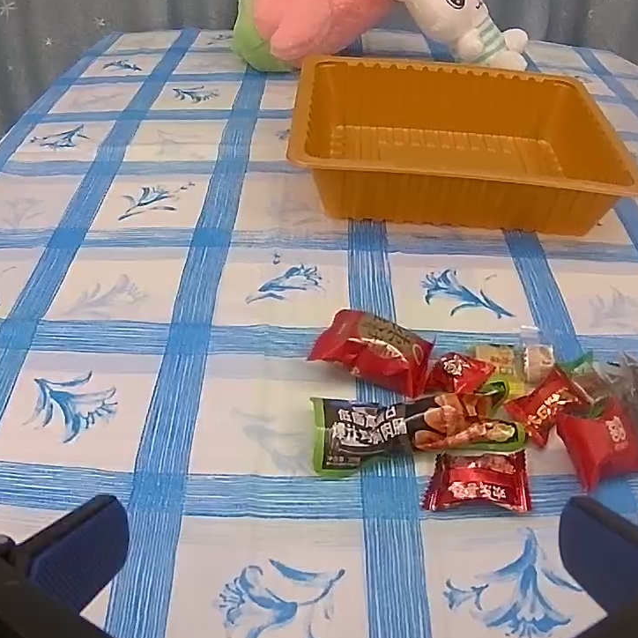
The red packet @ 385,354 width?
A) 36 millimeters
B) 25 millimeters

A

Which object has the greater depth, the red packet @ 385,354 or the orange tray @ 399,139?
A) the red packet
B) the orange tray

B

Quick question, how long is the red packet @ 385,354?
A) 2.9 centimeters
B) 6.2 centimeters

B

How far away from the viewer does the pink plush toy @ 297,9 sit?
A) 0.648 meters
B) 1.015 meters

A

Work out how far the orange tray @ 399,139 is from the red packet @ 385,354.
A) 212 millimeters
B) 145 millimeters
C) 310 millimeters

C

